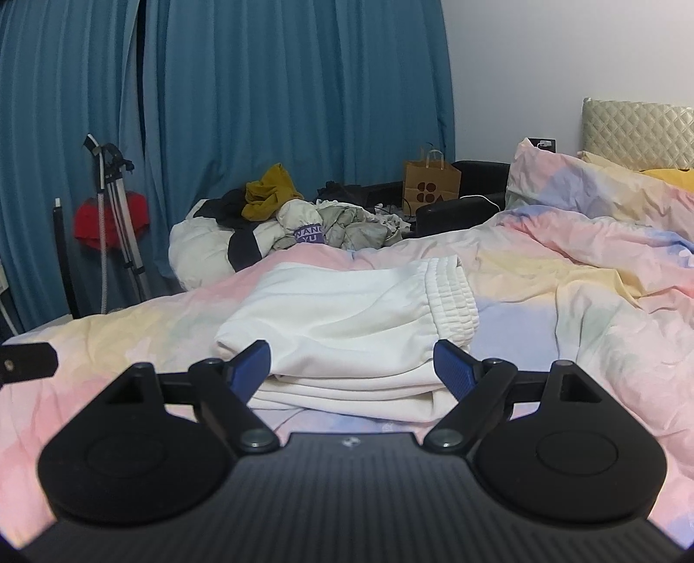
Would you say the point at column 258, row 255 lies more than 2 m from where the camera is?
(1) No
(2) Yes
(1)
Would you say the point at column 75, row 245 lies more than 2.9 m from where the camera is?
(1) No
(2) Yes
(1)
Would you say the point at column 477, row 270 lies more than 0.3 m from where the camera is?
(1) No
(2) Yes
(2)
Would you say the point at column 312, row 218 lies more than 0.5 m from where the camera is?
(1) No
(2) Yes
(2)
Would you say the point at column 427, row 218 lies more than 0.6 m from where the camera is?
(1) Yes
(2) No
(1)
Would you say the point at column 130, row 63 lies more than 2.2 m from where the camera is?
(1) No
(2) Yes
(1)
